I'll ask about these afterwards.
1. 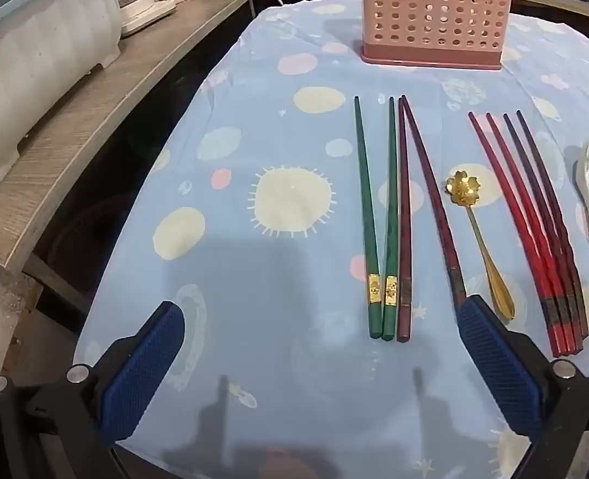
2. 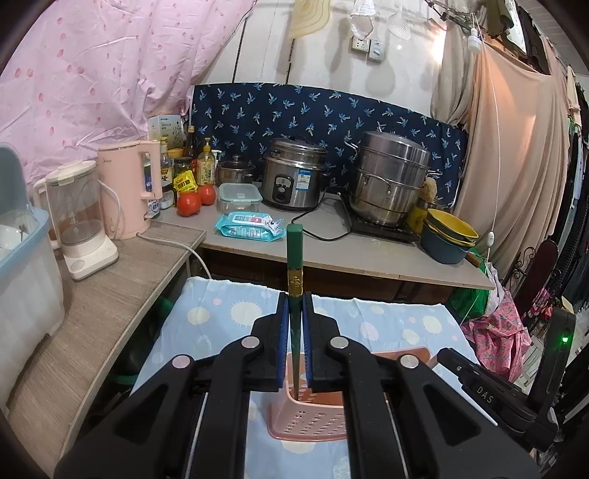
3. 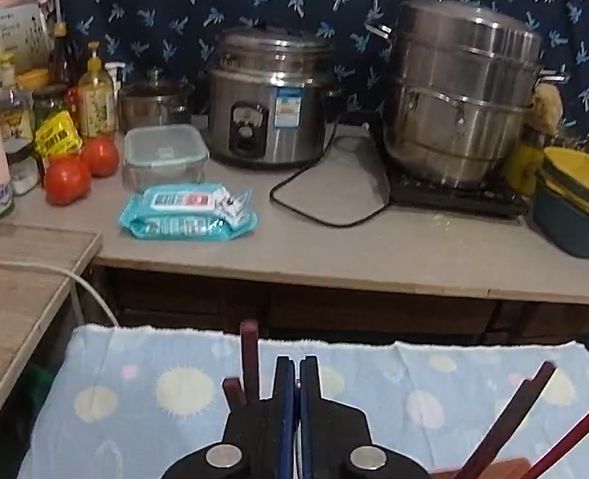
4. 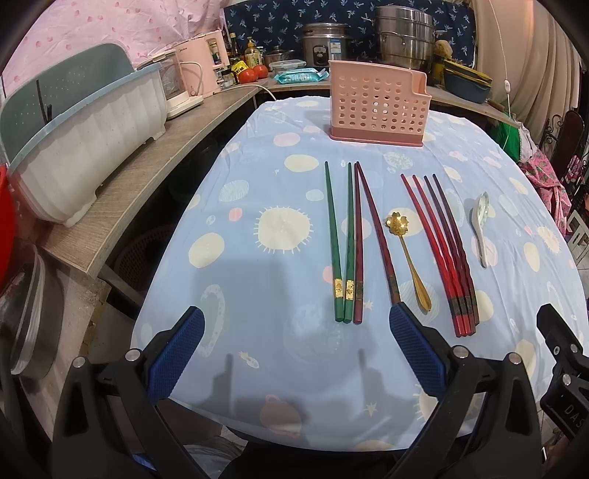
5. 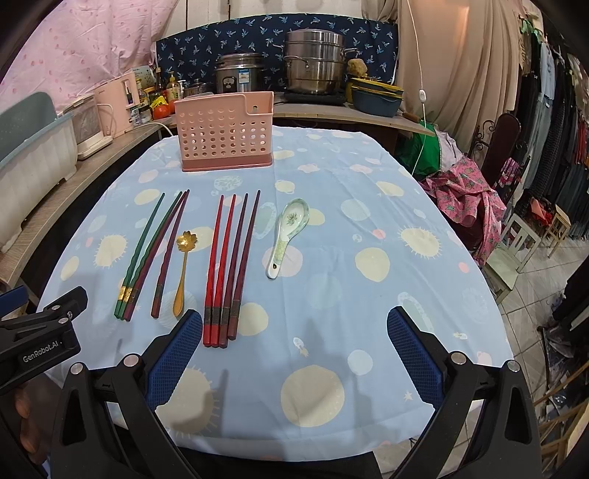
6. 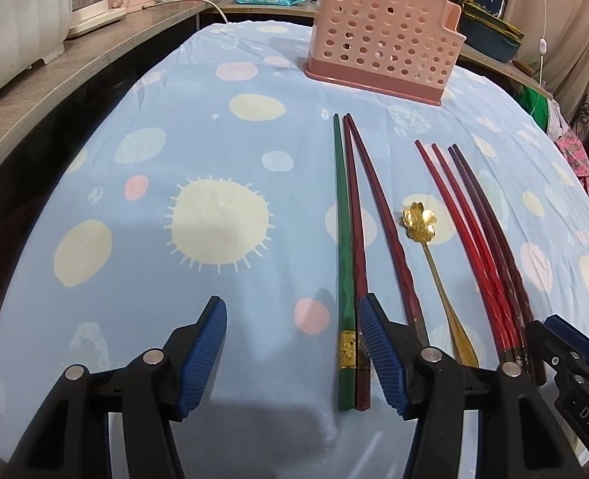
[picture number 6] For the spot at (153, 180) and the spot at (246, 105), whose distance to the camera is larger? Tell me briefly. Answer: The spot at (246, 105) sits farther back.
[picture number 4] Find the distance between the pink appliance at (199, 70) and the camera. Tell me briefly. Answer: Estimated at 0.553 m.
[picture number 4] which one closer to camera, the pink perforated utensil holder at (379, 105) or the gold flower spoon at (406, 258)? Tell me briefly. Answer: The gold flower spoon is closest.
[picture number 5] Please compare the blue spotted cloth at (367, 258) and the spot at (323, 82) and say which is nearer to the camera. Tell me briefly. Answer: Going with the blue spotted cloth at (367, 258).
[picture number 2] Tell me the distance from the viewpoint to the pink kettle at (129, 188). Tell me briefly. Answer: Looks like 0.441 m.
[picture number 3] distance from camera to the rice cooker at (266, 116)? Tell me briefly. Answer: Looks like 0.792 m.
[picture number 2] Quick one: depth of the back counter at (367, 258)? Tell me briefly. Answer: Its depth is about 0.663 m.
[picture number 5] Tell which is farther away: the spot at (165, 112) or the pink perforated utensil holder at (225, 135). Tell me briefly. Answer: Probably the spot at (165, 112).
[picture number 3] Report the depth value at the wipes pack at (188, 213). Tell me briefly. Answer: That's 0.636 m.
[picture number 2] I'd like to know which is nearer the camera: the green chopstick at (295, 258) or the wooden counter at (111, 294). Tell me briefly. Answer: The nearer one is the green chopstick.
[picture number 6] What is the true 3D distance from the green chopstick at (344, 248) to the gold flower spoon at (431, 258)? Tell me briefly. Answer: Best guess: 0.061 m.
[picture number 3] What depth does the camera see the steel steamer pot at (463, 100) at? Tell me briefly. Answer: It's roughly 0.687 m from the lens.
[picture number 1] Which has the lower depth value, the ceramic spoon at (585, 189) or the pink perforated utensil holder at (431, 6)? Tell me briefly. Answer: The ceramic spoon, it seems.
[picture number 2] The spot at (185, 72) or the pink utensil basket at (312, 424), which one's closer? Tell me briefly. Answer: The pink utensil basket at (312, 424) sits closer.
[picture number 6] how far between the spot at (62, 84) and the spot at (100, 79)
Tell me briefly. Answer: 0.261 m or so.
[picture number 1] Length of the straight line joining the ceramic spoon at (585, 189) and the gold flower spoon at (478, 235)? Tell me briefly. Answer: Looks like 0.125 m.
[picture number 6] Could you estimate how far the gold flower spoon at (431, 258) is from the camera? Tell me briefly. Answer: Roughly 0.174 m.
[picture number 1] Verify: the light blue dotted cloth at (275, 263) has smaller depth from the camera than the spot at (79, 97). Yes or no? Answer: Yes
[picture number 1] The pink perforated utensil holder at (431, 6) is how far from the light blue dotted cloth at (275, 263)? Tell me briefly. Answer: About 0.323 m apart.
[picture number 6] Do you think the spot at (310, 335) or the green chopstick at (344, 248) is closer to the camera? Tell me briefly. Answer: The spot at (310, 335) is closer.
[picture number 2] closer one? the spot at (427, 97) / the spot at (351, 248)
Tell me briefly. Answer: It looks like the spot at (351, 248) is nearer.
